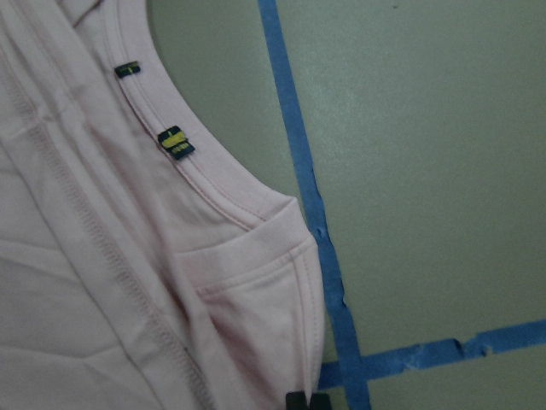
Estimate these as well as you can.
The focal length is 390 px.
* **nearer to lens (the surface at column 48, row 382 / the surface at column 470, row 177):** The surface at column 48, row 382.
* **the collar at pixel column 214, row 179 depth estimate:** 19.1 cm.
* **camera-to-surface at column 368, row 91 distance:** 21.2 cm.
* **distance the surface at column 48, row 382 to the collar at pixel column 214, row 179:** 11.6 cm.
* **the surface at column 290, row 303 depth from viewpoint:** 17.3 cm.
* **the surface at column 169, row 338 distance from viewpoint:** 17.2 cm.
